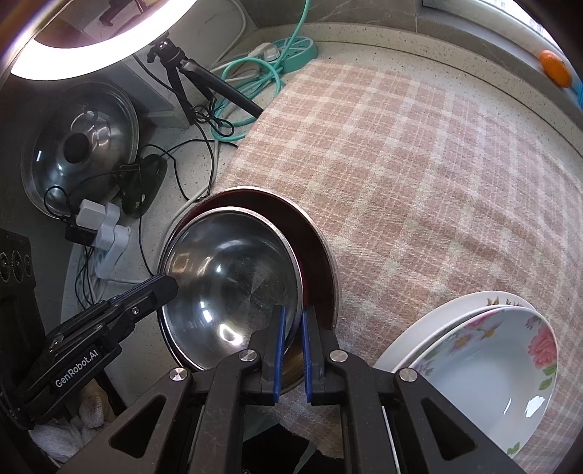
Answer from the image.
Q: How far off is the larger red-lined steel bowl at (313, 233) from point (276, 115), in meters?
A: 0.201
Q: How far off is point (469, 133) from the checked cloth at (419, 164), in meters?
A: 0.089
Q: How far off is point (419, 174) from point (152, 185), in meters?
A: 0.406
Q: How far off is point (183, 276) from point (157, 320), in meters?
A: 0.195
